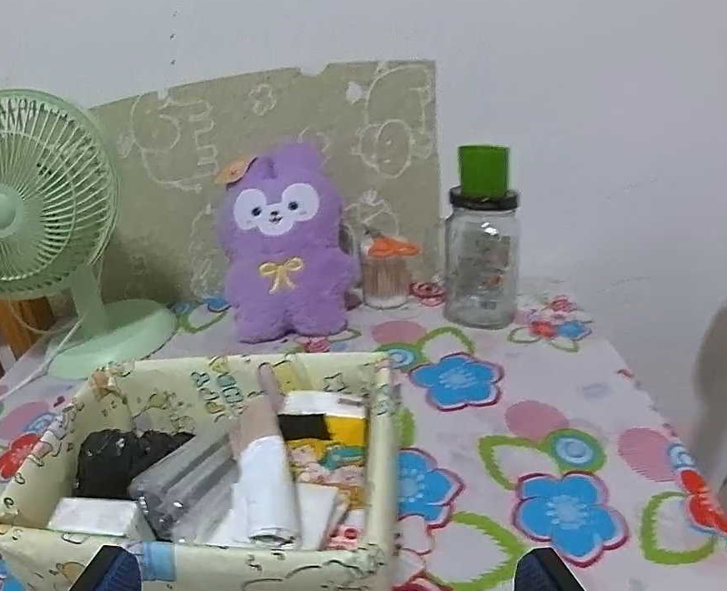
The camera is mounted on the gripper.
The range from the camera to the surface at <305, 520> is 258 mm.
From the lens, the surface at <140, 553> is about 172 mm away.
Out of the surface at <152, 545> and the surface at <240, 523>, the one further from the camera is the surface at <240, 523>.
The surface at <359, 361> has a depth from the camera of 307 mm.
